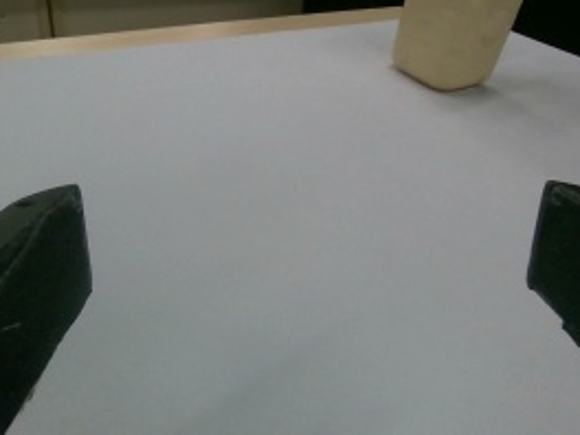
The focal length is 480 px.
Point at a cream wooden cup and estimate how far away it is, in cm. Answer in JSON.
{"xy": [464, 1], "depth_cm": 40.3}
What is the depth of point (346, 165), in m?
0.328
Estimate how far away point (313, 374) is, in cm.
19.6
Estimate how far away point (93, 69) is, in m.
0.404
